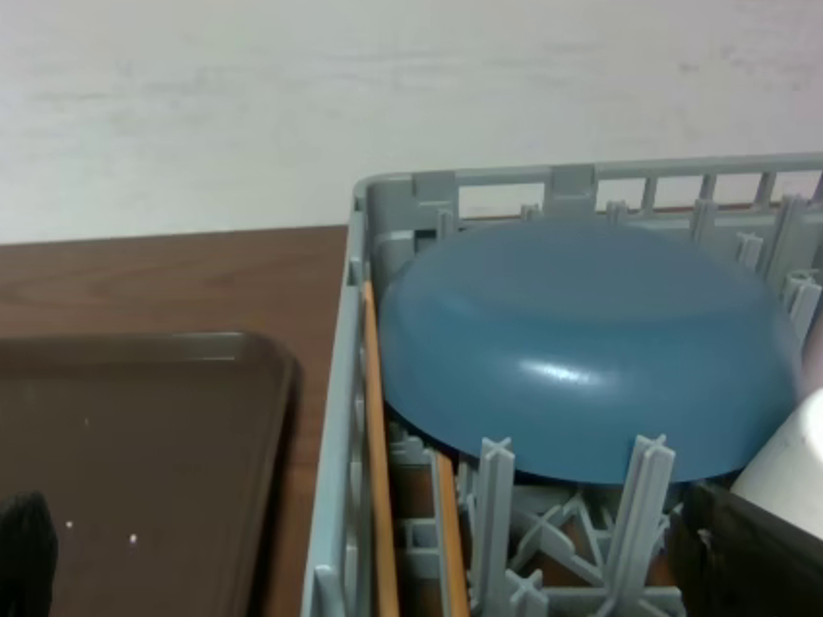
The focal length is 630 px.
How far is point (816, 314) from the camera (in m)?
0.395
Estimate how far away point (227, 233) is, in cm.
62.6
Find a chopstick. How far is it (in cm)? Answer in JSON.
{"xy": [378, 443], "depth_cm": 26.0}
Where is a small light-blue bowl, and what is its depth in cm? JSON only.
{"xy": [579, 337], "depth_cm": 24.1}
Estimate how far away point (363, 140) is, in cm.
58.1
